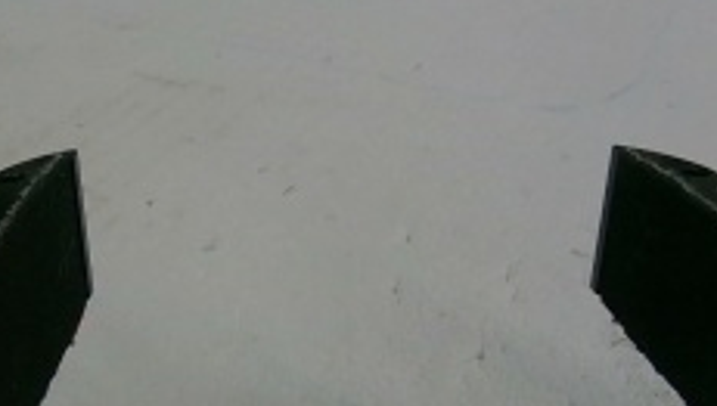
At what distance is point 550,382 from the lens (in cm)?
15.3

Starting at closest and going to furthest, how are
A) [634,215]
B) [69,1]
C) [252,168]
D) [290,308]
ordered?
[634,215] < [290,308] < [252,168] < [69,1]

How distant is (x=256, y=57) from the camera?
0.28 m

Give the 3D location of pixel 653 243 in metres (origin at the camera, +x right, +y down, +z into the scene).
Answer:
(0.038, 0.005, 0.095)

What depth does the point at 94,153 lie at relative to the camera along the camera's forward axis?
0.23 meters

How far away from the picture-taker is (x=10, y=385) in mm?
72

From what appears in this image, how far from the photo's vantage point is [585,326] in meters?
0.16

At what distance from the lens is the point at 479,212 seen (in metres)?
0.20

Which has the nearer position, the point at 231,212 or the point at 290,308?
the point at 290,308

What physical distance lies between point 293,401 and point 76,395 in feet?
0.17

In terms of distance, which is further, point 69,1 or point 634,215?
point 69,1

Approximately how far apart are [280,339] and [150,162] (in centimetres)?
9.3

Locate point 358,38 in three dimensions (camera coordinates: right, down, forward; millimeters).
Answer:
(-1, -71, 291)

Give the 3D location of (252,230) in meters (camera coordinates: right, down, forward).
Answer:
(-0.031, 0.008, 0.195)

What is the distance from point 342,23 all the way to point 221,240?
0.486 feet

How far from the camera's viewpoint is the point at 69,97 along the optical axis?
26.7 cm

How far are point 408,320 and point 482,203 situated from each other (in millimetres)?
50

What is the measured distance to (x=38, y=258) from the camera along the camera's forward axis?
0.261ft

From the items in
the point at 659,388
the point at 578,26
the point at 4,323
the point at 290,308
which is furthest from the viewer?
the point at 578,26

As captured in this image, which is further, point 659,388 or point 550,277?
point 550,277

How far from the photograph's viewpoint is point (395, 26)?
0.30 meters

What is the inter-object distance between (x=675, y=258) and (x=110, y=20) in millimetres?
310

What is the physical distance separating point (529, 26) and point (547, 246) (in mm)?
135
